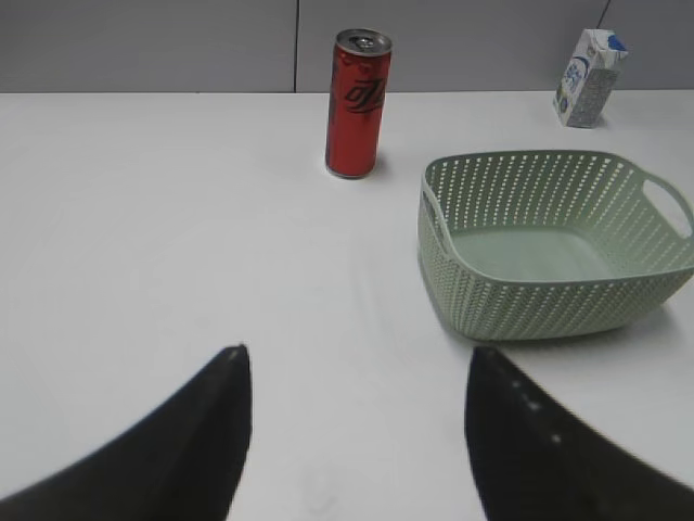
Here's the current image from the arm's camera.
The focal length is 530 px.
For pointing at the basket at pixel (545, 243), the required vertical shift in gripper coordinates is down.
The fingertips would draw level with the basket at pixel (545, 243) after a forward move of 381 millimetres.
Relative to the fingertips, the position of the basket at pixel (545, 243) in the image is higher.
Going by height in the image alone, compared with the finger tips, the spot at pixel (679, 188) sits higher.
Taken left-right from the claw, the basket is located 187 millimetres right.
